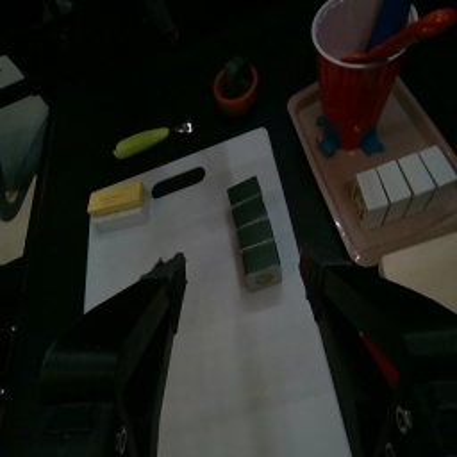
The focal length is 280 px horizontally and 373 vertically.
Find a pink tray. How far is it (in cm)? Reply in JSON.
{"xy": [404, 127], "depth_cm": 34.9}
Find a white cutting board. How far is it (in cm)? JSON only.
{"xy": [250, 375], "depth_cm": 28.2}
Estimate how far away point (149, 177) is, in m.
0.416
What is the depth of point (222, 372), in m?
0.289
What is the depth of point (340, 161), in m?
0.351
